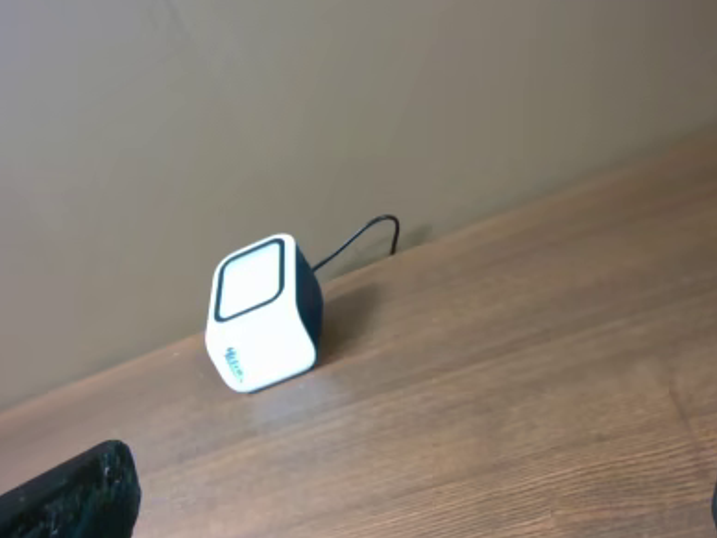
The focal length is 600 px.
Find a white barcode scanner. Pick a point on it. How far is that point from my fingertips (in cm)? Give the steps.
Where the fingertips would meet: pixel (425, 471), depth: about 9.5 cm
White barcode scanner: pixel (267, 291), depth: about 52.1 cm
Forward = object depth - fingertip depth = 52.1 - 9.5 = 42.6 cm
Right of the fingertips: about -13.9 cm
Down from the fingertips: about 0.0 cm
Total distance = sqrt(forward^2 + right^2 + down^2) = sqrt(42.6^2 + (-13.9)^2 + 0.0^2) = 44.8 cm
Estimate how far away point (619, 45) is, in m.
0.574
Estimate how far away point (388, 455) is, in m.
0.381
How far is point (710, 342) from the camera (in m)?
0.346
